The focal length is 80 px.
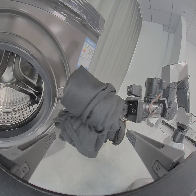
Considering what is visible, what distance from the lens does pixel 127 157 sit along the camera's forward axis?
24.66 inches

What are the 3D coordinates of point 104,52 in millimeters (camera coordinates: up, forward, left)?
(647, 972, -111)

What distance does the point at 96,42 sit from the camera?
0.254 m

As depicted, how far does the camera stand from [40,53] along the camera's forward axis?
0.455 feet

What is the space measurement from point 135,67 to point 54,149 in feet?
8.355

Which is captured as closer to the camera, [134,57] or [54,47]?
[54,47]

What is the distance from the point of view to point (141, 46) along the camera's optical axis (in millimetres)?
1829

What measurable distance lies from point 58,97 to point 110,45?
1125mm

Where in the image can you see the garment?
(89, 110)

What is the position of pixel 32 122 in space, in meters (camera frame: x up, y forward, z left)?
(-0.104, 0.230, 0.260)

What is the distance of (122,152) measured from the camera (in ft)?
2.185

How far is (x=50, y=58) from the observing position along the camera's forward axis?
165 mm

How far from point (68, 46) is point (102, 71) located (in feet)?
3.417

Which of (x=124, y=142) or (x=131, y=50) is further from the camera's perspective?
(x=131, y=50)

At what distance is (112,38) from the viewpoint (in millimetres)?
940

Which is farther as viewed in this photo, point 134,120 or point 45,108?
point 45,108

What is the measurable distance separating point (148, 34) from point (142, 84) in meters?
1.589

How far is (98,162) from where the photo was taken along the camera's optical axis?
50.0cm
